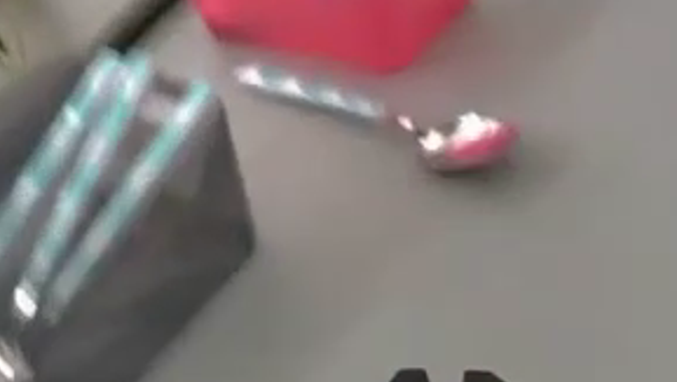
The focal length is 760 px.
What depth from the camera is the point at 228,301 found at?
1.210ft

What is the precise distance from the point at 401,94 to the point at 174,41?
193 mm

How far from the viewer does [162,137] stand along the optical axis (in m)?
0.342

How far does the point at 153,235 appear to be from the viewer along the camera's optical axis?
0.330m

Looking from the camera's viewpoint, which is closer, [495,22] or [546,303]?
[546,303]

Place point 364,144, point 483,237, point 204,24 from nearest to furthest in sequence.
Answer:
point 483,237 < point 364,144 < point 204,24

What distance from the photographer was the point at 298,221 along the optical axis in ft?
1.309

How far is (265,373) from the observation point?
331 mm

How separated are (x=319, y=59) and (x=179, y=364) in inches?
9.17

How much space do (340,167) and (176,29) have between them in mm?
219

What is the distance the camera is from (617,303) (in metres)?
0.316

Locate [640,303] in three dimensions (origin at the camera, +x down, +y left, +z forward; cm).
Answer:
(4.8, -12.9, 31.4)

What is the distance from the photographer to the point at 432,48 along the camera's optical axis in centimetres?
48.7

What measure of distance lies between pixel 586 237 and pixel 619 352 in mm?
65

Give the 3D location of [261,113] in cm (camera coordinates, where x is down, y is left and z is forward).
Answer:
(-4.7, 4.7, 47.8)

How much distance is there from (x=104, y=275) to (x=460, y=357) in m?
0.155

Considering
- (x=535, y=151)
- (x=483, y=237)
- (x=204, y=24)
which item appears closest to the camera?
(x=483, y=237)

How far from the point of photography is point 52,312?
334mm

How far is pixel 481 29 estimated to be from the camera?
0.490m

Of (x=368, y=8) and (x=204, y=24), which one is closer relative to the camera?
(x=368, y=8)

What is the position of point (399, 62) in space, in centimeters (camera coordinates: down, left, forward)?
(-7.8, -3.8, 47.4)

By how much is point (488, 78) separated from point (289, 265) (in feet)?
0.559

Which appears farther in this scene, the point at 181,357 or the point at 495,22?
the point at 495,22
